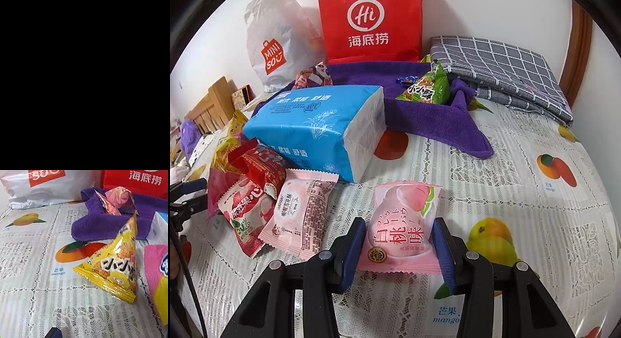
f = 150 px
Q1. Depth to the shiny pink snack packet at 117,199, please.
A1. 11.4 in

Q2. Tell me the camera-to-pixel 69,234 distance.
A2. 9.3 in

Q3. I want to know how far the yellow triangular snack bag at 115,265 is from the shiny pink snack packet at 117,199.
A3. 8.0 in

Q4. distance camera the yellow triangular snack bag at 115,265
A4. 5.4 in

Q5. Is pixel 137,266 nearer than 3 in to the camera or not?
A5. nope

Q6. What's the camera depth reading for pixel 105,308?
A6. 5.1 in

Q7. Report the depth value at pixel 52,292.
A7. 5.8 in

